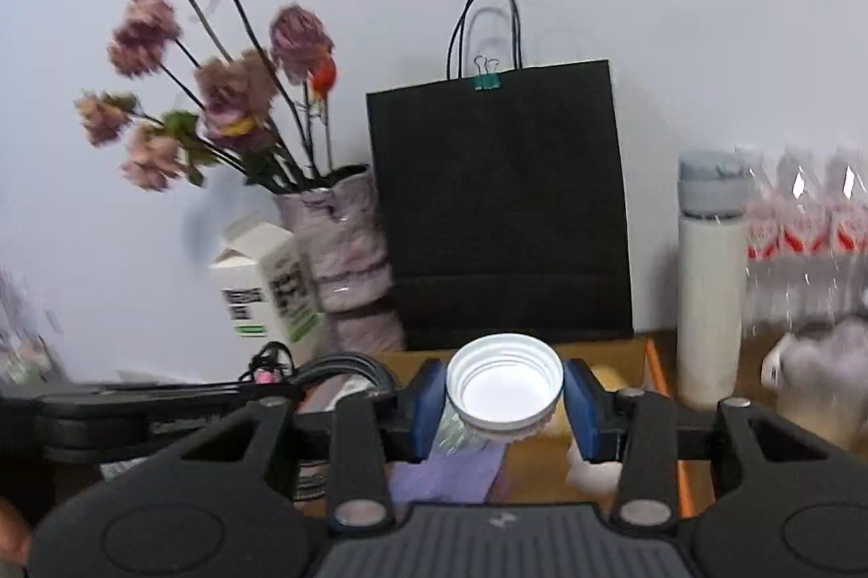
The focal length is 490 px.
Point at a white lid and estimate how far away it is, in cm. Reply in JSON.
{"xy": [504, 389], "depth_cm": 12.3}
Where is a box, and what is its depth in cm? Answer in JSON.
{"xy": [656, 366], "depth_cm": 38.5}
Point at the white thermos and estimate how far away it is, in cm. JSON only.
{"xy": [709, 282], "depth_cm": 38.4}
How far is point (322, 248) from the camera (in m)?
0.50
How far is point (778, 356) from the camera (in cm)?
43.5
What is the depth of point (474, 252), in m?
0.49
